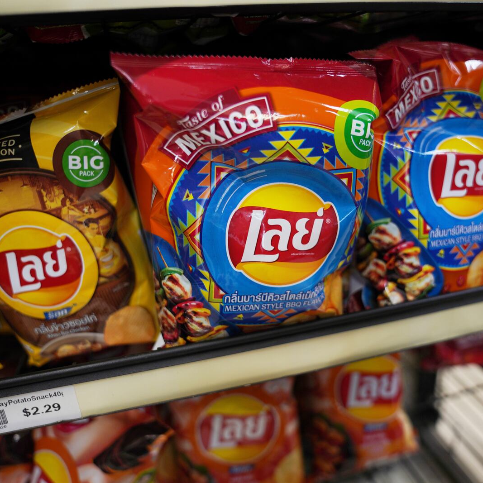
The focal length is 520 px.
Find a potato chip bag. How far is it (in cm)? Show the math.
Position in the image: (251, 186)
Endpoints: (240, 332), (259, 60)
Size in pixels = √((259 − 240)² + (332 − 60)²) = 273 px
True size ≈ 18.2 cm
Distance from the camera = focal length × true size / size in pixels = 520 × 18.2 / 273 = 34.7 cm
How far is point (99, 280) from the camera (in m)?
0.373
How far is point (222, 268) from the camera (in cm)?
34.5
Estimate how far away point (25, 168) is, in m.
0.344
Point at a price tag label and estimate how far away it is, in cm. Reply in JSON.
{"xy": [8, 413], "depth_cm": 31.7}
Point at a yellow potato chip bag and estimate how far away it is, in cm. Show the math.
Position in the image: (47, 223)
Endpoints: (3, 117), (101, 347)
Size in pixels = √((101 − 3)² + (347 − 117)²) = 250 px
True size ≈ 17.1 cm
Distance from the camera = focal length × true size / size in pixels = 520 × 17.1 / 250 = 35.6 cm
